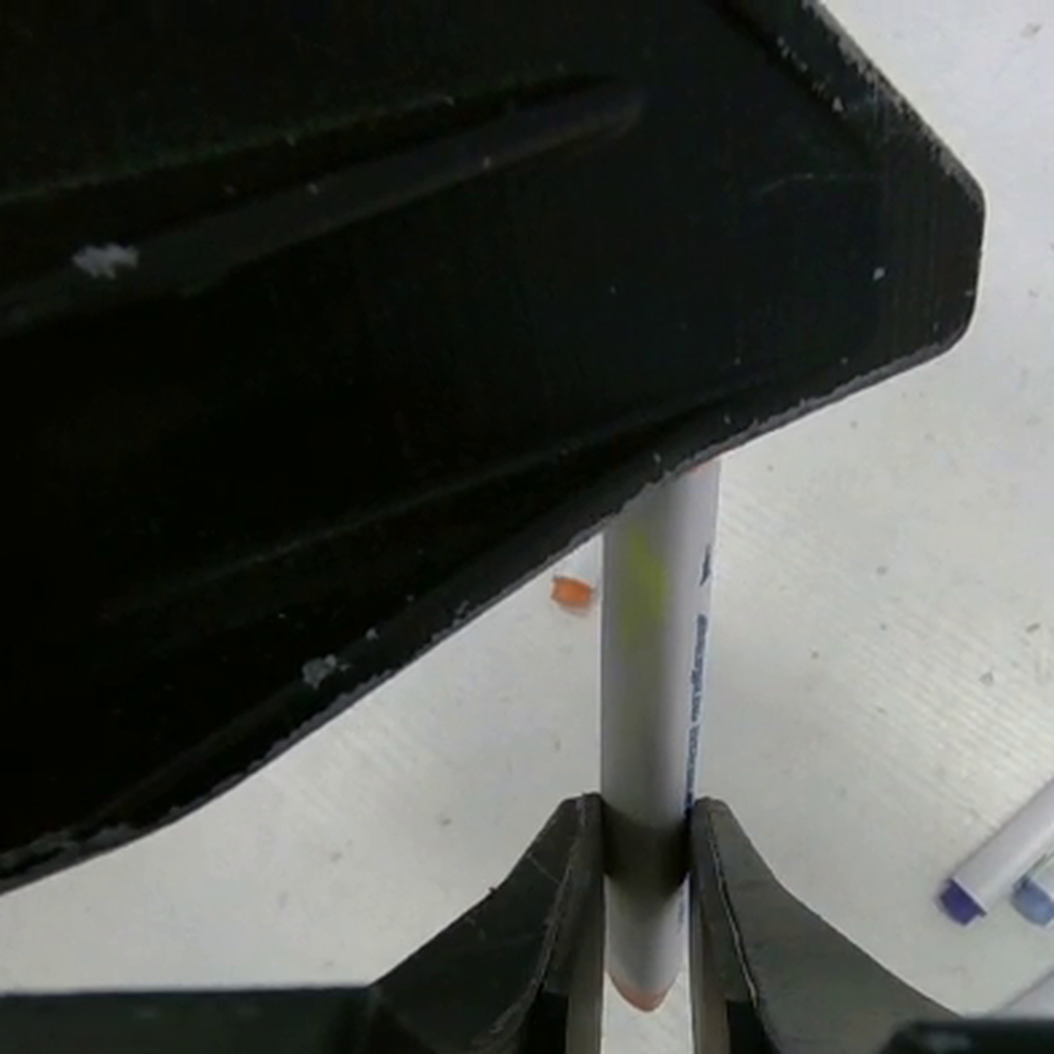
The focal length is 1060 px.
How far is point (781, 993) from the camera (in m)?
0.08
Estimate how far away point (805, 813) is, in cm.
29.5
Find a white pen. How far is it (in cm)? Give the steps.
Location: (661, 543)
Endpoints: (601, 730), (697, 737)
Size in the image = sqrt((697 - 601)**2 + (737 - 730)**2) = 96 px
Real size ~ 1.1 cm
Distance from the camera = focal length * real size / size in the image = 1060 * 1.1 / 96 = 12.1 cm
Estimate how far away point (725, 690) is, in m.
0.30
